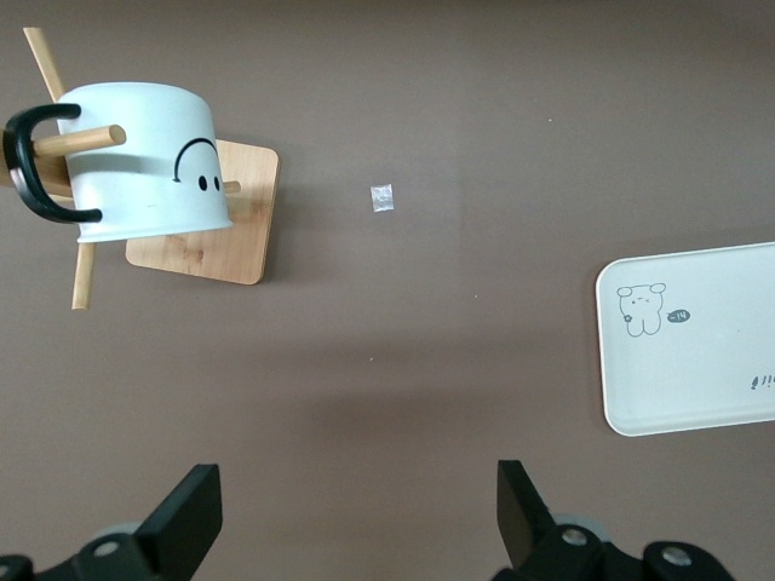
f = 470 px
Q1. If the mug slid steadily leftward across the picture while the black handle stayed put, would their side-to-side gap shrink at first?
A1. yes

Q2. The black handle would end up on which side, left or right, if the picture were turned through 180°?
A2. right

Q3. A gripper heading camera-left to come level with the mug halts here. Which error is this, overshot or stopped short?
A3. stopped short

